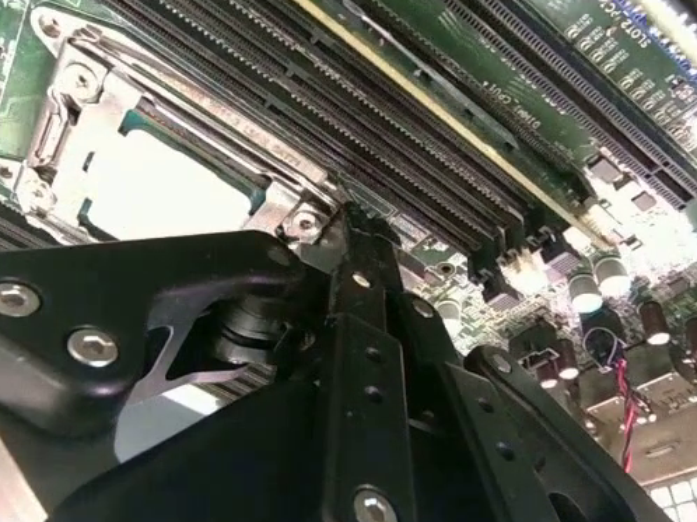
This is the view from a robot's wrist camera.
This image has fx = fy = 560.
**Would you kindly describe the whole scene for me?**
A black mechanical gripper with visible screws reaches in from the bottom over a green circuit board. At the upper left is a processor socket with a metal frame and a brightly shining surface, and long dark memory slots run diagonally beside it. On the right are small electronic components, including cylindrical capacitors, along with a twisted red and black cable.

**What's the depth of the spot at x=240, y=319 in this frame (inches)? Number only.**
4.3

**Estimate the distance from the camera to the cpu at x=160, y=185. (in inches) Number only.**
6.0

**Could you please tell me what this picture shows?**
A black robotic gripper is positioned over a green computer circuit board, close to a metal-framed processor socket.

